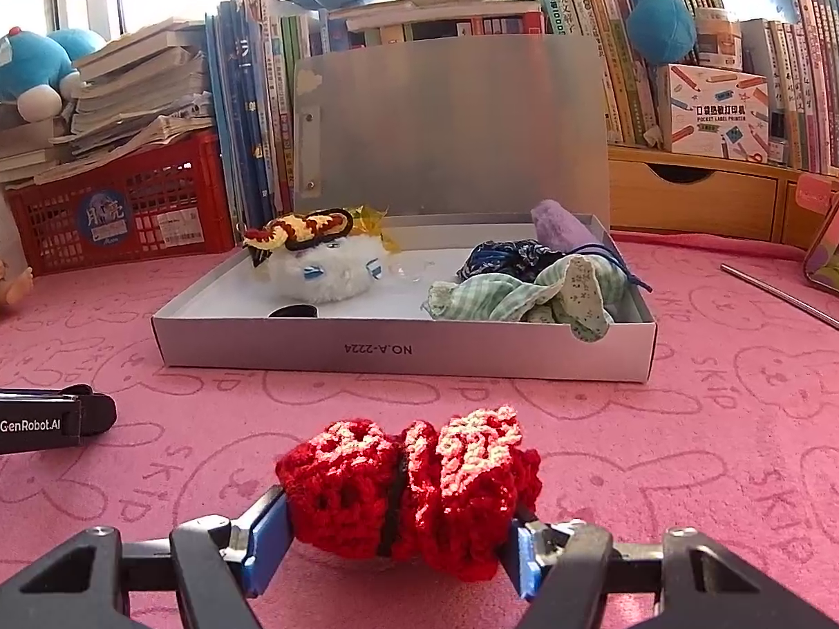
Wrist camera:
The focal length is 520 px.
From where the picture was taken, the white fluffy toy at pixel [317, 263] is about 36 centimeters away.
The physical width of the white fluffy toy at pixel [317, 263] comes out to 9 centimeters.
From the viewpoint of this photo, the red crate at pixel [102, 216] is 57 centimeters away.
